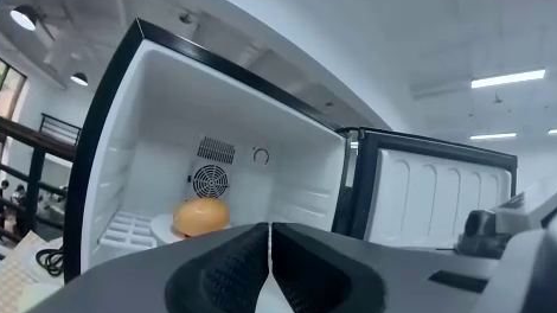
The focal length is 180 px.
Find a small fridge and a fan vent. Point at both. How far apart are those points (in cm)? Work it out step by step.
Small fridge: pixel (179, 125), depth: about 36.6 cm
Fan vent: pixel (211, 179), depth: about 39.8 cm
Offset in the image plane: about 14.0 cm
Depth offset = 39.8 - 36.6 = 3.2 cm
Distance = sqrt(offset in the image plane^2 + depth offset^2) = sqrt(14.0^2 + 3.2^2) = 14.4 cm
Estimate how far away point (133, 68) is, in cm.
15.9
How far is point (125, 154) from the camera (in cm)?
22.8
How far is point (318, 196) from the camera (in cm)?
35.8
